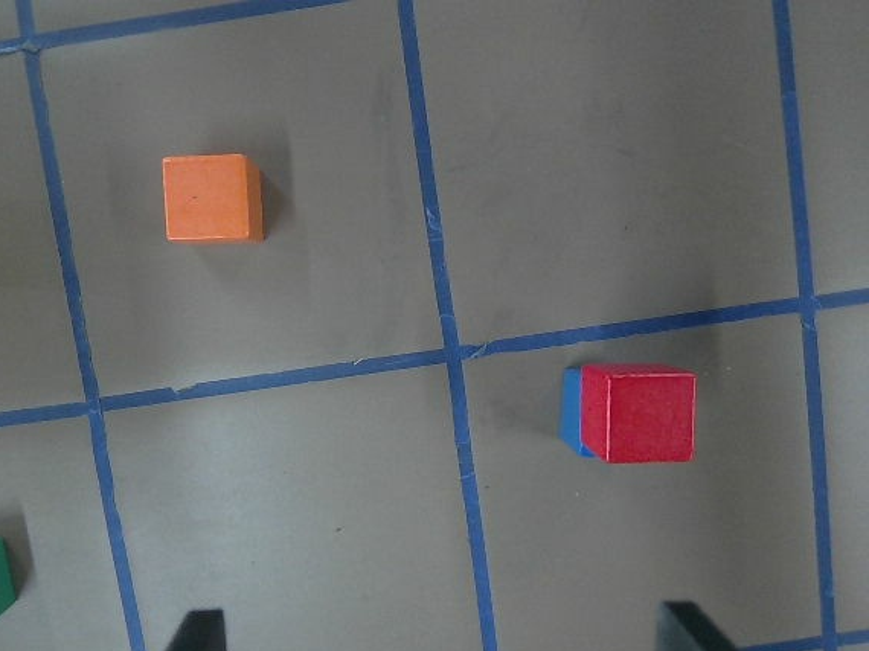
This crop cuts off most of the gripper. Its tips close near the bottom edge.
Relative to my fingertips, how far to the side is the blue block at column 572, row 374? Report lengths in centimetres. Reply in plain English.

Probably 10.9 centimetres right.

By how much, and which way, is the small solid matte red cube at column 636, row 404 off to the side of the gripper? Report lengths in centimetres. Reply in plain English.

12.4 centimetres right or so.

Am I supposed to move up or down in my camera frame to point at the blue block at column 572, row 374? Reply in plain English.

Up, toward the blue block at column 572, row 374.

